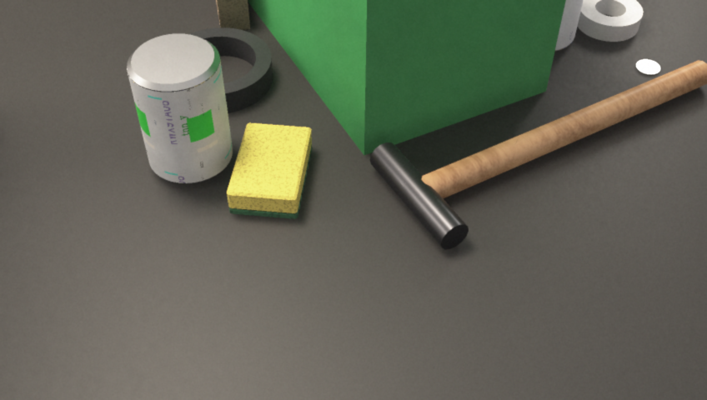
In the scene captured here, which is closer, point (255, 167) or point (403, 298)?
point (403, 298)

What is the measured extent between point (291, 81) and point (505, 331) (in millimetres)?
342

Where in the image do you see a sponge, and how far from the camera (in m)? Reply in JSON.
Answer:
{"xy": [270, 171], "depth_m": 0.701}

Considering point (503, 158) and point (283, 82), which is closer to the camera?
point (503, 158)

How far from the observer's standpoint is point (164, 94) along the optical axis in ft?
2.130

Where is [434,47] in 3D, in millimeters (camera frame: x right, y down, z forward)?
(68, -128, 703)

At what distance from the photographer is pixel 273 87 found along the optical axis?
817 mm

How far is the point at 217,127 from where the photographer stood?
2.287 ft

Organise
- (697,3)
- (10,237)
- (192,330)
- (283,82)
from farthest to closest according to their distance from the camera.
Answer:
(697,3) → (283,82) → (10,237) → (192,330)

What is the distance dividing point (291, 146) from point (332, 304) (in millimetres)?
156

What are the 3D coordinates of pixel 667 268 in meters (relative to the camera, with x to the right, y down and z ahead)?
(0.249, 0.055, 0.664)

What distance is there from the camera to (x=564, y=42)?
850mm

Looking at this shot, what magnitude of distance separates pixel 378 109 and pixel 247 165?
0.123 metres

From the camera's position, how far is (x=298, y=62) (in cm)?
83.1

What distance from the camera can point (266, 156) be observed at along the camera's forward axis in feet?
2.341

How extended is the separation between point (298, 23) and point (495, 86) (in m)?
0.194

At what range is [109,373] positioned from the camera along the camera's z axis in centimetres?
59.6

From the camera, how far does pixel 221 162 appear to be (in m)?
0.724
